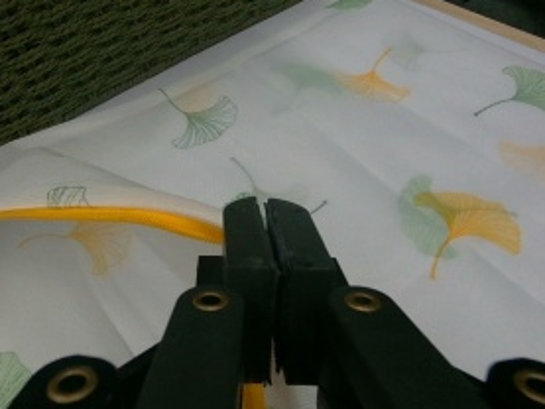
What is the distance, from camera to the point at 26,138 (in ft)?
0.916

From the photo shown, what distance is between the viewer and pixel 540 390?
6.2 centimetres

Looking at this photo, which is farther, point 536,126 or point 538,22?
point 538,22

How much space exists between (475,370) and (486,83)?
0.199 meters

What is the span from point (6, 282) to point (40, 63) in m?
0.138

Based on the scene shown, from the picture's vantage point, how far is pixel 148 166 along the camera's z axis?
0.266 metres

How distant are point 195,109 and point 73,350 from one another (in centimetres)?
17.7

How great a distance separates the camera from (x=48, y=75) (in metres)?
0.265

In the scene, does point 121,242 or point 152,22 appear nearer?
point 121,242

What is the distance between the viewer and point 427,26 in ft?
1.144

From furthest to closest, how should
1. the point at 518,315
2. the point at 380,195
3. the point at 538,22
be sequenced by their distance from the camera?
1. the point at 538,22
2. the point at 380,195
3. the point at 518,315

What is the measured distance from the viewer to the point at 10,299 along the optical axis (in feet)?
0.690

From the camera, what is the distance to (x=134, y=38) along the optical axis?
292 millimetres

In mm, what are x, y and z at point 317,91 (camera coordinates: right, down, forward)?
(31, -79, 306)

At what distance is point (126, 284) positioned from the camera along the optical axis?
8.51 inches

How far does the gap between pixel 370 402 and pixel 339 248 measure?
6.74 inches

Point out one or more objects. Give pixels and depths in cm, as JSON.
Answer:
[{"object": "basket wall", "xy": [6, 61], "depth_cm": 24.2}]

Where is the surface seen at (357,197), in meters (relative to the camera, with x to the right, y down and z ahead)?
(0.047, -0.004, 0.249)
